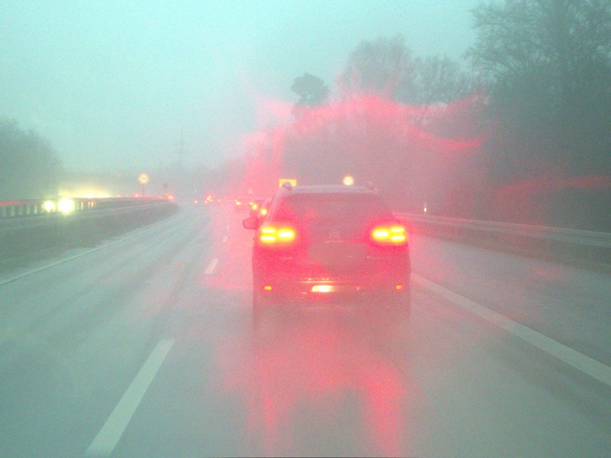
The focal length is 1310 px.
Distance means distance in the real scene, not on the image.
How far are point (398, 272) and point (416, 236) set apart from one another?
0.43 m

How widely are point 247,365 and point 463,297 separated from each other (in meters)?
2.38

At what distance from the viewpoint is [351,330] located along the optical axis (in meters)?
13.5

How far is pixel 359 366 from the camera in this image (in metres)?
13.5

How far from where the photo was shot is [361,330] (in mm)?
13529

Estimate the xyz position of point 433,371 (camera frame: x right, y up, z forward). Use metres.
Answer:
(1.34, -1.48, 13.67)

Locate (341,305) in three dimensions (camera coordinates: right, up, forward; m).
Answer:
(0.37, -0.79, 13.54)

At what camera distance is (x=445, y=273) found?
1369 cm

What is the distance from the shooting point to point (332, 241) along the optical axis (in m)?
13.6

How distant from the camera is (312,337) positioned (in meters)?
13.6

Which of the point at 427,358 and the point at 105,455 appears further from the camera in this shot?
the point at 427,358

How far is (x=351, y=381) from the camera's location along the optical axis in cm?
1353

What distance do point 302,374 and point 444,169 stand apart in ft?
8.50

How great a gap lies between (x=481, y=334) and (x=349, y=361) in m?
1.40

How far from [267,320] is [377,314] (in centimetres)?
115

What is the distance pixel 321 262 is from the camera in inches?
534

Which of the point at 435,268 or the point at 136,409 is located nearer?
the point at 136,409

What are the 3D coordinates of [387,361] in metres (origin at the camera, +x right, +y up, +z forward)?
(0.86, -1.37, 13.64)

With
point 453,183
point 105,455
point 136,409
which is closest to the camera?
point 105,455

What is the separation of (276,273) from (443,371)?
2.00 meters

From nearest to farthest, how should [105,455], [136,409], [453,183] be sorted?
[105,455]
[136,409]
[453,183]

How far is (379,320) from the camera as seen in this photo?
1357cm
